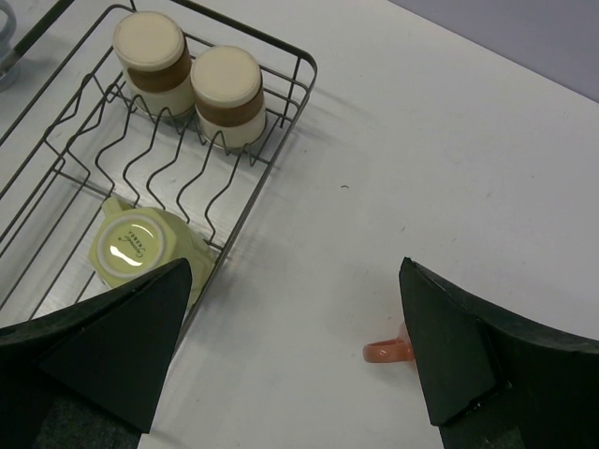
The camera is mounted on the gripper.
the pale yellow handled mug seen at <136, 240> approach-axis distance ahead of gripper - 78 mm.
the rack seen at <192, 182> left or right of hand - Left.
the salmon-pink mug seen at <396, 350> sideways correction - Right 80 mm.
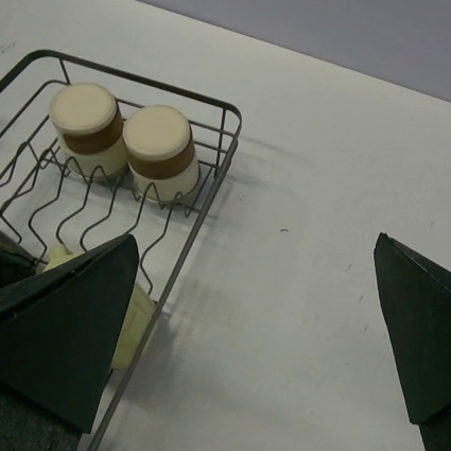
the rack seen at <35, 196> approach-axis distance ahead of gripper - 224 mm.
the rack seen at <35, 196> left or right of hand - Left.
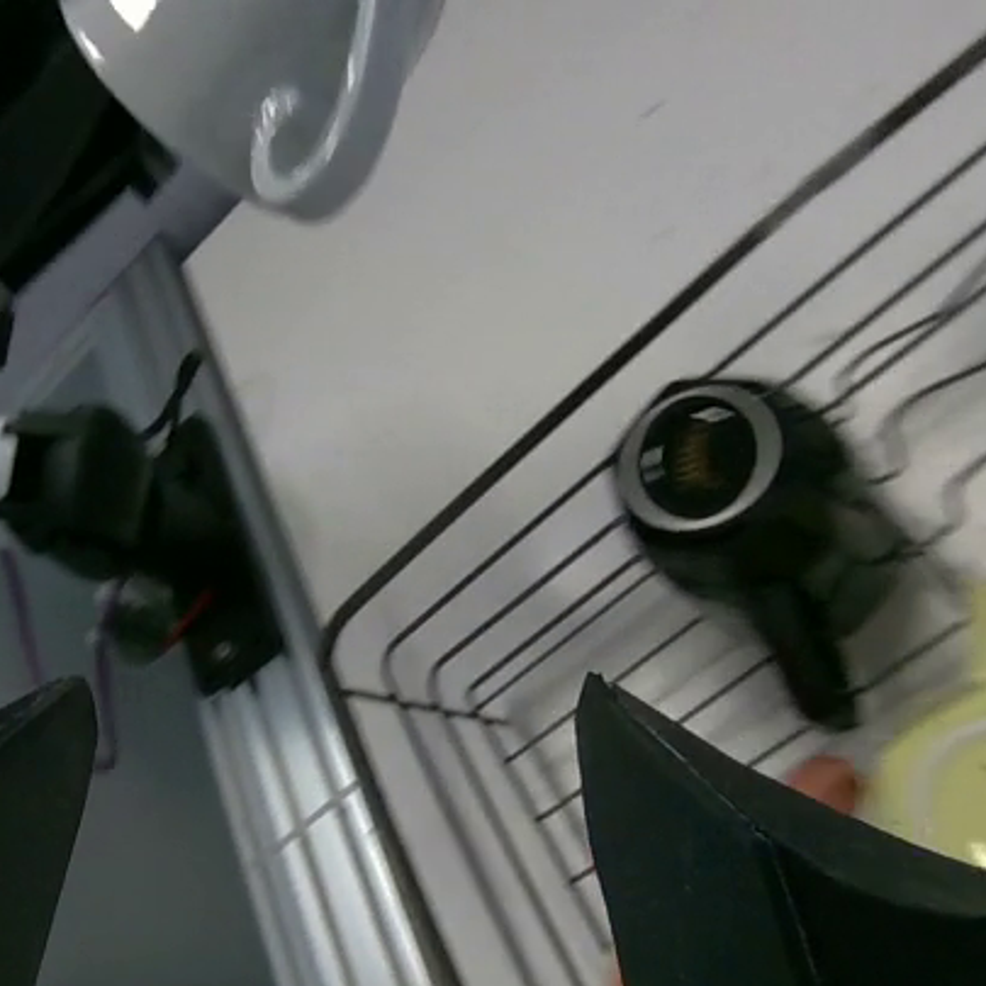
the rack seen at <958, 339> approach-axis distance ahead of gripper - 243 mm.
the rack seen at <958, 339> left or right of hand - Right.
